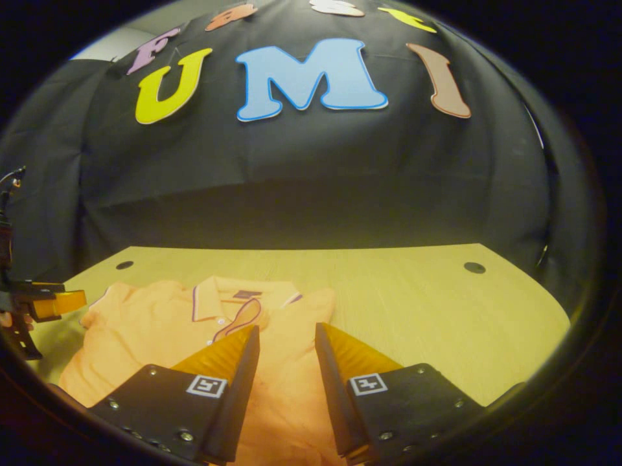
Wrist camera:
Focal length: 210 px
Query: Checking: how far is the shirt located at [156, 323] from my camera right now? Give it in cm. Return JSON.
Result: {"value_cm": 18.4}
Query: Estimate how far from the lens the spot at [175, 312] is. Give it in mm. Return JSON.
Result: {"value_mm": 212}
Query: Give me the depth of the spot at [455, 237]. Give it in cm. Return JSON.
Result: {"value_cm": 46.8}
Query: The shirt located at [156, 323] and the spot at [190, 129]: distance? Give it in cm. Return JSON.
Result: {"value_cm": 50.6}
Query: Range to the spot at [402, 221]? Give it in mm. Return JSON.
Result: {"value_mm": 460}
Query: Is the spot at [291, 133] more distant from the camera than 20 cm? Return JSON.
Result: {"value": true}
